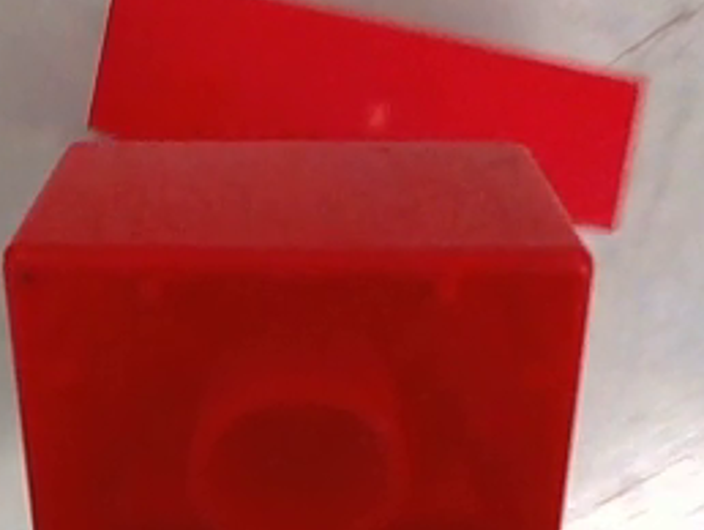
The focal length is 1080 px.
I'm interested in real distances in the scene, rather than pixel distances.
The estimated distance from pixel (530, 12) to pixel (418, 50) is 1.6 inches.
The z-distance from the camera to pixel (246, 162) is 2.7 inches.
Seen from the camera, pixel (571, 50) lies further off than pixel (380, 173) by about 3.6 inches.
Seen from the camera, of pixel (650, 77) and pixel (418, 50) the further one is pixel (650, 77).
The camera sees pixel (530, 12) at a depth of 6.2 inches.
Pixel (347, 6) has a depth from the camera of 6.0 inches.
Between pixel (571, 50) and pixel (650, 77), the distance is 0.5 inches.
